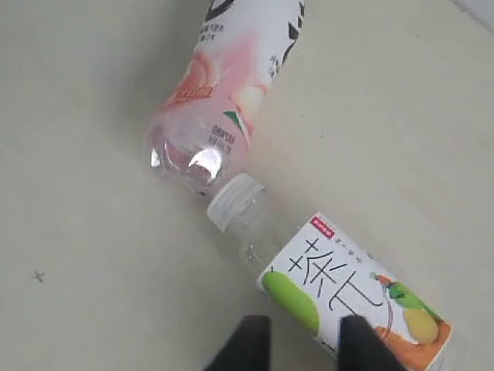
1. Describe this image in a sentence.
Two plastic drink bottles, one with a pink peach label and one with a white label with fruit pictures, lie close together on a pale surface, with dark gripper tips at the bottom edge.
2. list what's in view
A pink-and-white labelled bottle, a clear bottle with a white, green and orange label, and dark gripper tips.
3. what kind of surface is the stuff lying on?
It's a plain, light grey-beige flat surface.
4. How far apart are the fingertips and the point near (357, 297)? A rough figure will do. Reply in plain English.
Roughly 7 inches.
